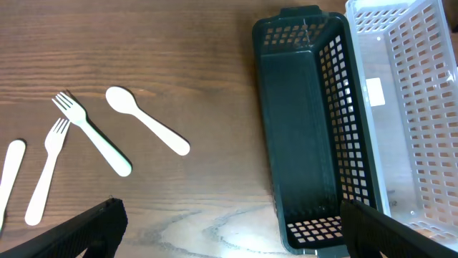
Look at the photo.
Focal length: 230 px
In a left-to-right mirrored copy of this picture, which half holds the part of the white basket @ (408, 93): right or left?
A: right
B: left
B
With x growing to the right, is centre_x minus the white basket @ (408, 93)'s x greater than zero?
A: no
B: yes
A
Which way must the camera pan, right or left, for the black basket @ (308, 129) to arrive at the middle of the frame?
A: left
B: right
B
